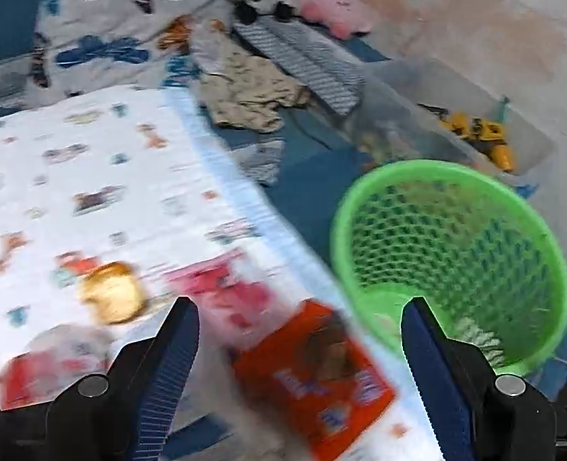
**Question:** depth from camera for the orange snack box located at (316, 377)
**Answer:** 26.5 cm.

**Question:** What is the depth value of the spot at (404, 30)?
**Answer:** 105.5 cm.

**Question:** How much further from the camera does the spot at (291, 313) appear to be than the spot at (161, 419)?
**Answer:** 23.8 cm.

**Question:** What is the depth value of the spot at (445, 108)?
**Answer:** 102.1 cm.

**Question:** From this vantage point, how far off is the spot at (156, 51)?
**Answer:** 101.4 cm.

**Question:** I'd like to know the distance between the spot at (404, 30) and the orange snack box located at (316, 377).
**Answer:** 108.0 cm.

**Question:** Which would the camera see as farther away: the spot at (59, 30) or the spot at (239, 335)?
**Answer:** The spot at (59, 30).

